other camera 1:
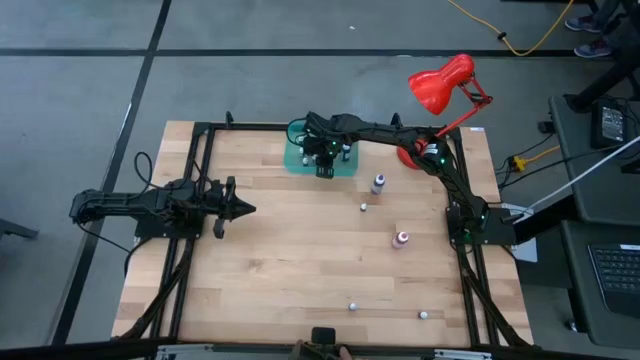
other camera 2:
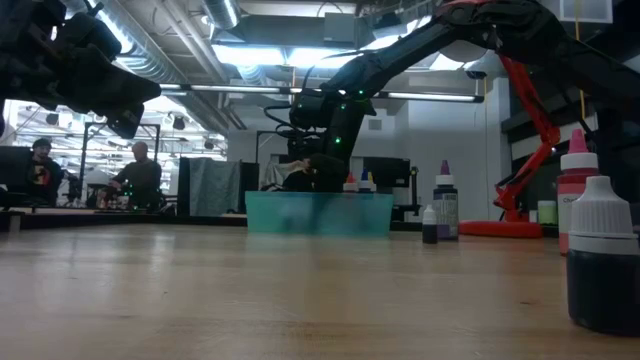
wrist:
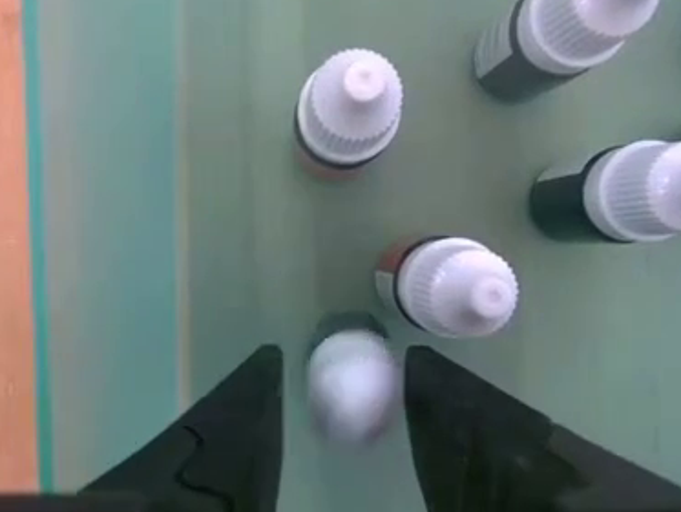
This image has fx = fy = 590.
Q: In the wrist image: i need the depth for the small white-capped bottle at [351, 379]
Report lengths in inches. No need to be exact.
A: 4
